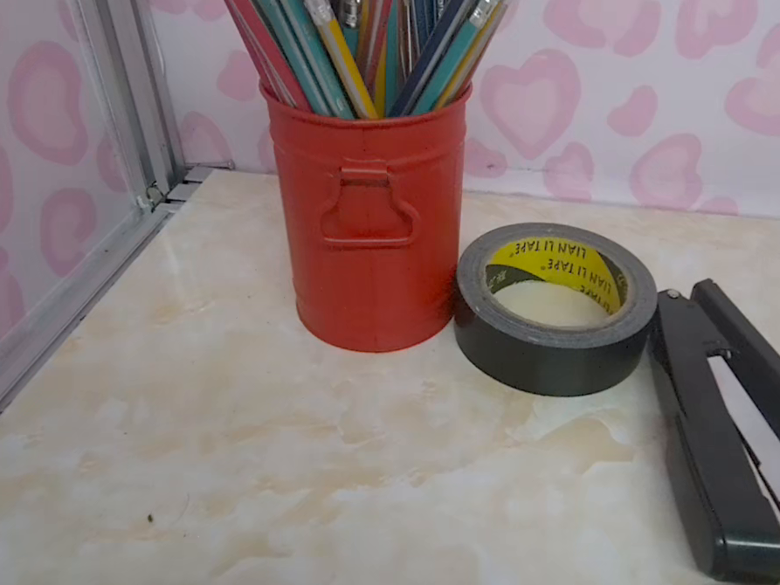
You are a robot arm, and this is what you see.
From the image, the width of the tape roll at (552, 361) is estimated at 10 centimeters.
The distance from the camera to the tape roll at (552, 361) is 28 centimeters.
